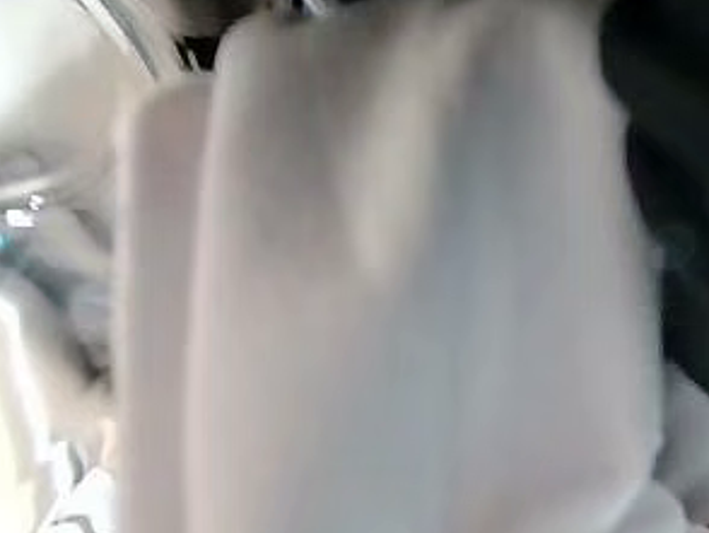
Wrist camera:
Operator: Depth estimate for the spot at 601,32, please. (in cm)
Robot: 8
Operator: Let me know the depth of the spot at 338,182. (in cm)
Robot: 10
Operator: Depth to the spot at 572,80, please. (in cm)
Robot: 9
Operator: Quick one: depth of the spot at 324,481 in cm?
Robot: 9
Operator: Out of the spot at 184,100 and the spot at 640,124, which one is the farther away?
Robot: spot at 184,100
